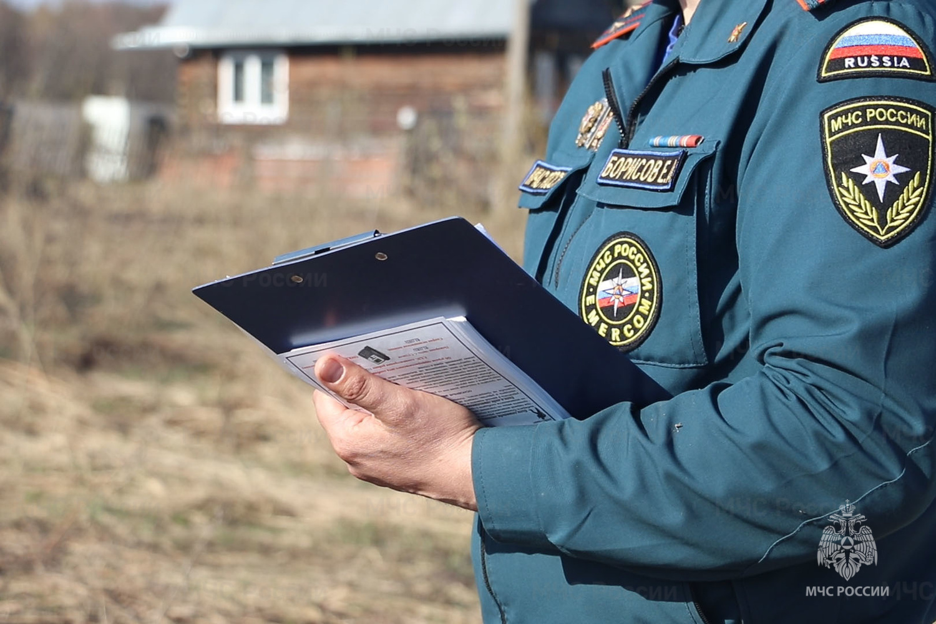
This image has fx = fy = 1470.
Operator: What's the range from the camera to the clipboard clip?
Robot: Roughly 42.4 inches.
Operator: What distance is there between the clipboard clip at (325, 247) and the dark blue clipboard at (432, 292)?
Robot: Best guess: 3.4 inches.
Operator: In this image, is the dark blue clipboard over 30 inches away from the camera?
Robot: Yes
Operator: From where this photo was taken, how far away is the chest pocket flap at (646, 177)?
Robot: Its depth is about 45.2 inches.
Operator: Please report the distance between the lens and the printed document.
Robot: It's roughly 44.9 inches from the lens.
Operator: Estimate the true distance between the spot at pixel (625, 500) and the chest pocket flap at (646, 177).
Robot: Just about 10.4 inches.
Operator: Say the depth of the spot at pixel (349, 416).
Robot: I'd say 46.7 inches.
